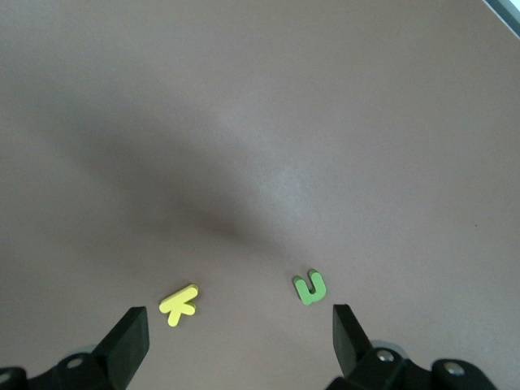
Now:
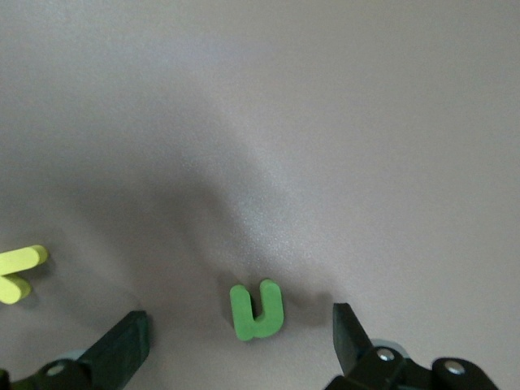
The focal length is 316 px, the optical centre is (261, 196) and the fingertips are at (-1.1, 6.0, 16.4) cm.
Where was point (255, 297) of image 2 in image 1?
[308, 281]
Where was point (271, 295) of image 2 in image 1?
[316, 278]
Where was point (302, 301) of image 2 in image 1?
[335, 277]
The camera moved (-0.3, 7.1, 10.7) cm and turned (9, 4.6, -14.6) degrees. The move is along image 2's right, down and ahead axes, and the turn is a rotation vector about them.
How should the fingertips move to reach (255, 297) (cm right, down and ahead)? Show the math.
Same point in image 1: (308, 281)
Lens distortion: small
With the camera's turn undone = (308, 281) rotated by (-9, -4.6, 14.6) degrees = (254, 342)
Parallax in y = 342 - 297 = 45 px
Pixels from centre = 342 - 196 = 146 px
Depth = (focal length * move down - pixels from centre * move ahead) / parallax = (316 * 7.1 - 146 * 10.7) / 45 = (2243.6 - 1562.2) / 45 = 681.4 / 45 = 15.1 cm
Right of the camera = (x - centre x) * depth / focal length = (255 - 261) * 15.1 / 316 = -0.3 cm
Down from the camera = (y - centre y) * depth / focal length = (297 - 196) * 15.1 / 316 = 4.8 cm
Offset = (right, down, depth) - fingertips = (-0.3, 4.8, 15.1) - (-1.1, 6.0, 16.4) = (0.8, -1.2, -1.3) cm
Between the fingers? maybe
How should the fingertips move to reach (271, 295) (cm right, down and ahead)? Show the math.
Same point in image 1: (316, 278)
Lens distortion: small
With the camera's turn undone = (316, 278) rotated by (-9, -4.6, 14.6) degrees = (263, 341)
Parallax in y = 341 - 295 = 46 px
Pixels from centre = 341 - 196 = 145 px
Depth = (focal length * move down - pixels from centre * move ahead) / parallax = (316 * 7.1 - 145 * 10.7) / 46 = (2243.6 - 1551.5) / 46 = 692.1 / 46 = 15.0 cm
Right of the camera = (x - centre x) * depth / focal length = (271 - 261) * 15.0 / 316 = 0.5 cm
Down from the camera = (y - centre y) * depth / focal length = (295 - 196) * 15.0 / 316 = 4.7 cm
Offset = (right, down, depth) - fingertips = (0.5, 4.7, 15.0) - (-1.1, 6.0, 16.4) = (1.6, -1.3, -1.4) cm
Between the fingers? maybe
